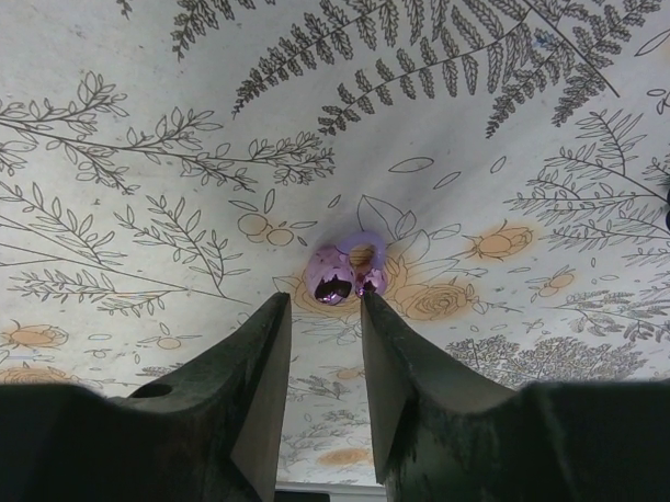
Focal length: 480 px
The physical length of the lilac earbud located at [331, 277] comes to roughly three centimetres.
The photo places the lilac earbud located at [331, 277] at a depth of fifteen centimetres.
